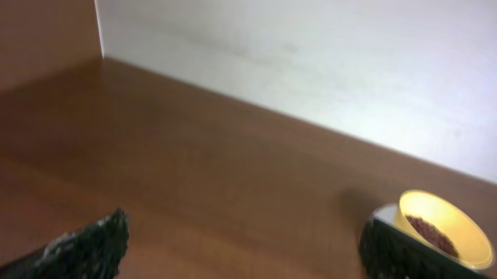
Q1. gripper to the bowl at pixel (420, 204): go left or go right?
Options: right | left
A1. right

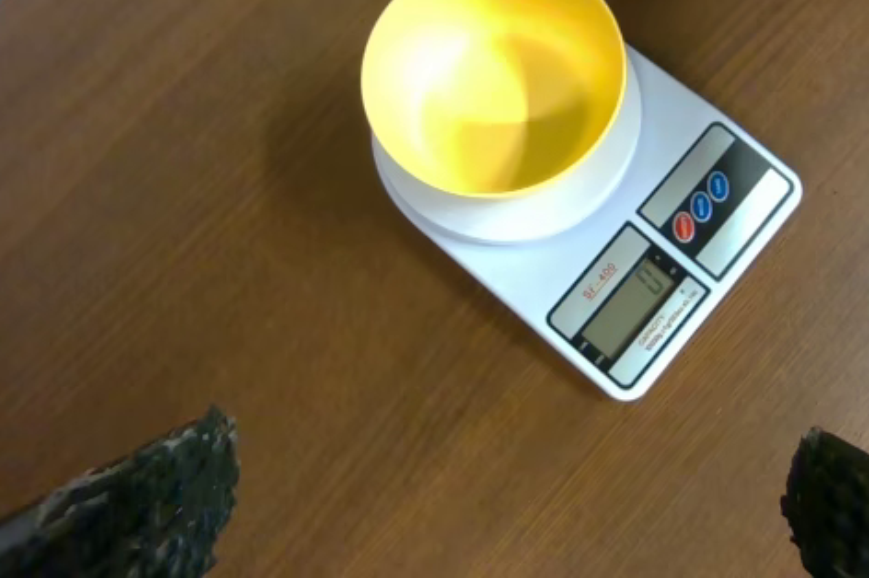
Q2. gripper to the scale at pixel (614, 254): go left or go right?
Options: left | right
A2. right

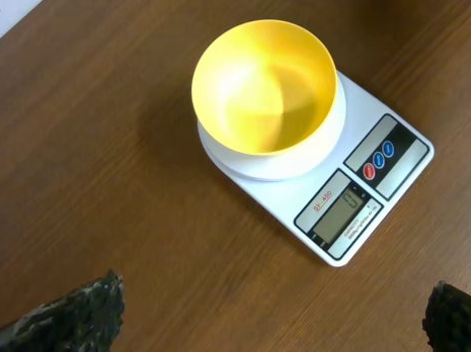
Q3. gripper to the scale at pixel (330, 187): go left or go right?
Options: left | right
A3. right

